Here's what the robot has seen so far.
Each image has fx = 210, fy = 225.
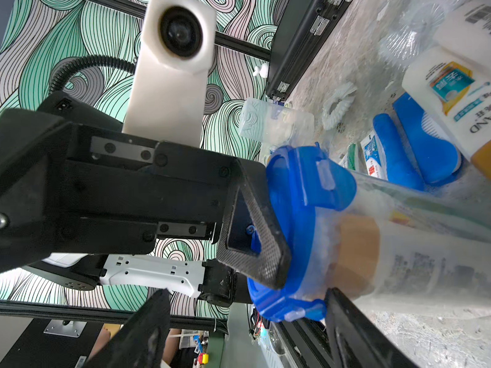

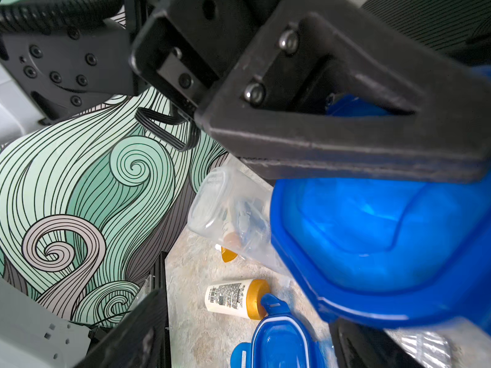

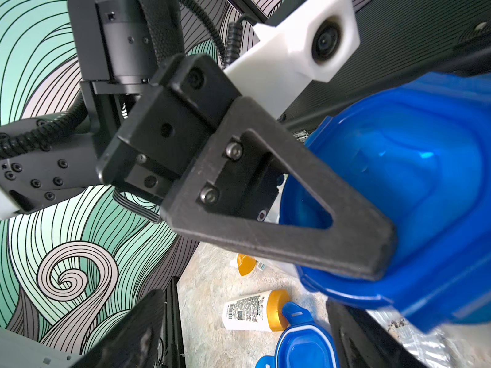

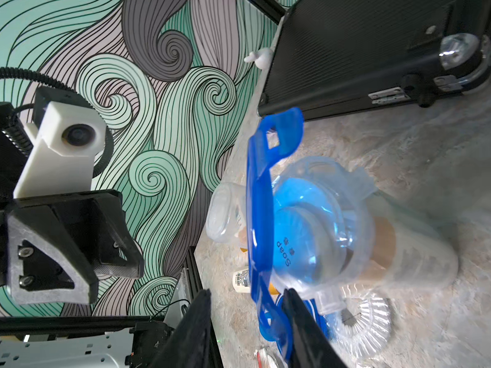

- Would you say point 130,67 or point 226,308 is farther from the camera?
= point 130,67
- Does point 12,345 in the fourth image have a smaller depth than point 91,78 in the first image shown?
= yep
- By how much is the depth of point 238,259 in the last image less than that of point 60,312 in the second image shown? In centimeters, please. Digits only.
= 15.9
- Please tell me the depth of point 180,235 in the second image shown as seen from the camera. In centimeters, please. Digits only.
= 57.3
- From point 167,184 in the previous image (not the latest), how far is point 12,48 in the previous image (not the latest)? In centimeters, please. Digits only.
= 60.0
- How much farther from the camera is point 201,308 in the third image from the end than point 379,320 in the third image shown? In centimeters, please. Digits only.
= 17.5
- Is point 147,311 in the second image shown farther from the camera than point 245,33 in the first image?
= nope
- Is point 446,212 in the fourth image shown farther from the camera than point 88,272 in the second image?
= nope
